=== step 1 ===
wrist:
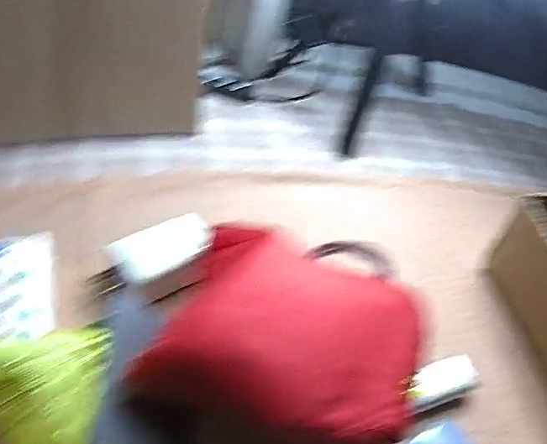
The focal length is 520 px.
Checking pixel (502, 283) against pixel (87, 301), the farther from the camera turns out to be pixel (502, 283).
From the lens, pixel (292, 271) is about 9.2 inches away.
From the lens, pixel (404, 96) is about 20.7 inches away.
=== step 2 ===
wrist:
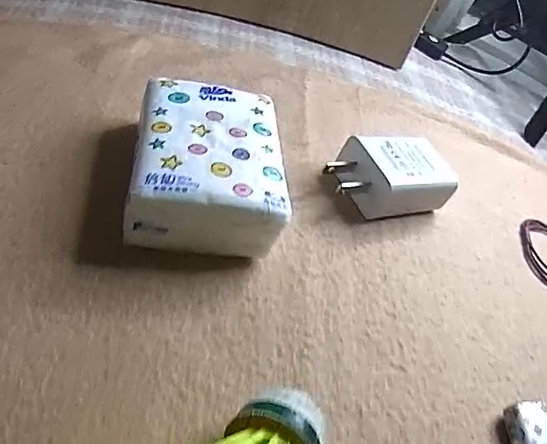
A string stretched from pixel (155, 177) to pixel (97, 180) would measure 1.6 inches.
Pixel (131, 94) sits 9.3 inches from the camera.
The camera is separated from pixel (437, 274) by 8.6 inches.
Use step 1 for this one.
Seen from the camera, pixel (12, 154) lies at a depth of 13.8 inches.
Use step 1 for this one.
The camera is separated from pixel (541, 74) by 23.5 inches.
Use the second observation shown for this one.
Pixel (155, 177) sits 6.5 inches from the camera.
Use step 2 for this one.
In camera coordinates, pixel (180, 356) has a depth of 6.1 inches.
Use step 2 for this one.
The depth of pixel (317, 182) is 9.1 inches.
